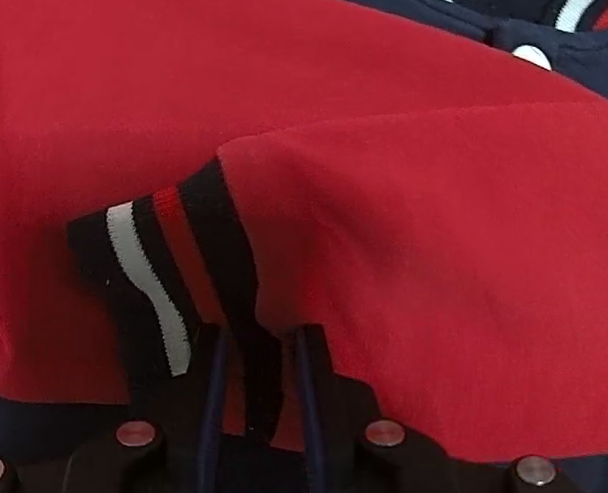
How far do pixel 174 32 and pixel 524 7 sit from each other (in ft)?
0.425

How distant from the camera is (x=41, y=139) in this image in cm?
13.2

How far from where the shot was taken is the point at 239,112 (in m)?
0.137

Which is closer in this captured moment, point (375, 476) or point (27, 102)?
point (375, 476)

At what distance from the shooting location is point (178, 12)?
0.136m

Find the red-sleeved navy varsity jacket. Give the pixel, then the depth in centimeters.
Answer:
(357, 144), 11.9 centimeters

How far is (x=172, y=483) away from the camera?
71 millimetres

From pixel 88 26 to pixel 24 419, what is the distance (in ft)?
0.452

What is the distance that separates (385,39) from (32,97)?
0.359 feet

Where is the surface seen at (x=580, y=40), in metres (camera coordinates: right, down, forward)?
(0.103, -0.073, 0.151)

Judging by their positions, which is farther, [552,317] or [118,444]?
[552,317]

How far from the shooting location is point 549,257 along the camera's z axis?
13.2 cm

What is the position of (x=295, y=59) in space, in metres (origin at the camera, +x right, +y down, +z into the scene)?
(-0.002, -0.055, 0.139)

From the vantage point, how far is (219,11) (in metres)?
0.137

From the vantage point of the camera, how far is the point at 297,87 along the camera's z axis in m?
0.139

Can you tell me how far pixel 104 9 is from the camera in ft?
0.438

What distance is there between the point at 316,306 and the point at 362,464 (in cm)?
5.7
